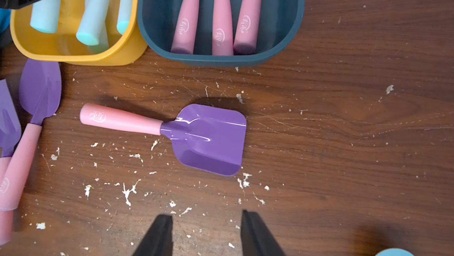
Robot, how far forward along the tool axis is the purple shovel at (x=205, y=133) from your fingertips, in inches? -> 6.2in in the pointing direction.
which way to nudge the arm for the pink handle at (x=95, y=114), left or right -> Left, as far as I can tell.
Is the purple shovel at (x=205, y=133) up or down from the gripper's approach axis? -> Move down.
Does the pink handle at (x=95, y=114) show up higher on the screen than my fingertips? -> Yes.
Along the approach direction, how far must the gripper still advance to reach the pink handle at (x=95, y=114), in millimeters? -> 177mm.
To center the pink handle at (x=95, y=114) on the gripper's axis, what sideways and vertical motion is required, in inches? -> It's 5.2in left and 2.0in down.
